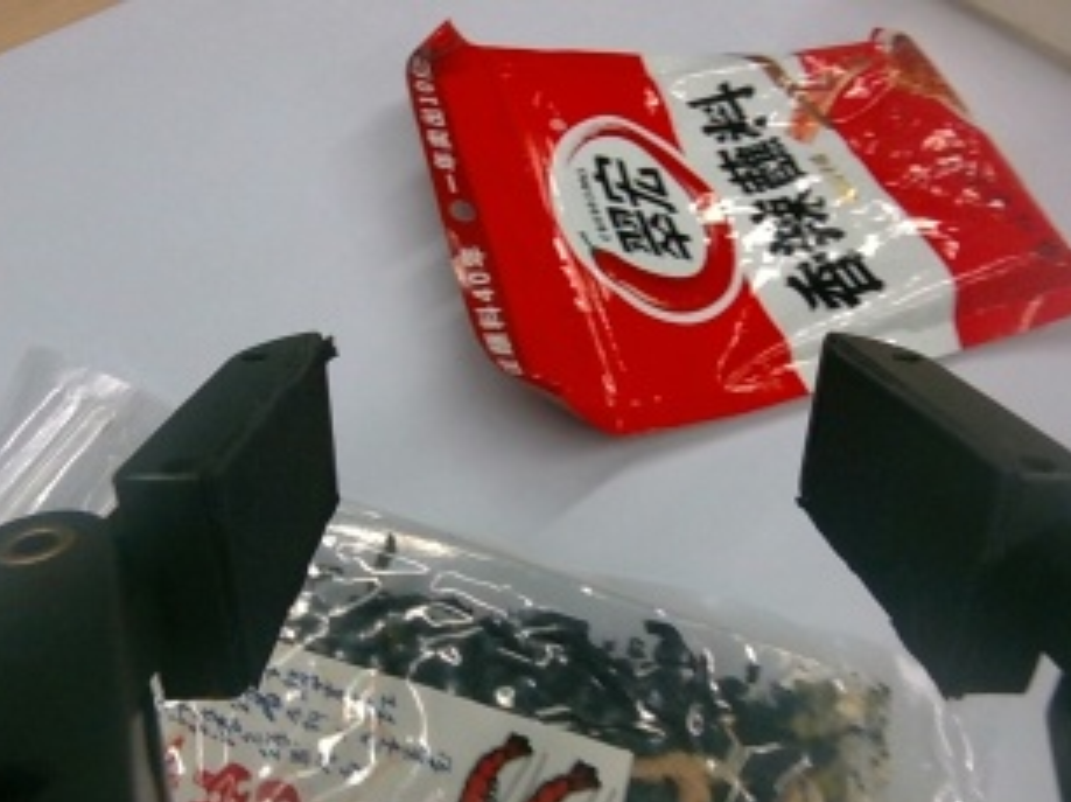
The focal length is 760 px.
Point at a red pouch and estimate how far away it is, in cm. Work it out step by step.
Pixel: (708, 208)
Endpoints: (447, 228), (1059, 237)
Span in the image = sqrt((1059 - 447)**2 + (237 - 228)**2) = 612 px
Actual span ~ 20.1 cm
Distance = focal length * actual span / span in the image = 760 * 20.1 / 612 = 25.0 cm
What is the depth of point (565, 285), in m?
0.231
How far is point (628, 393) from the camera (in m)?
0.219
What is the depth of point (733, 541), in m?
0.215
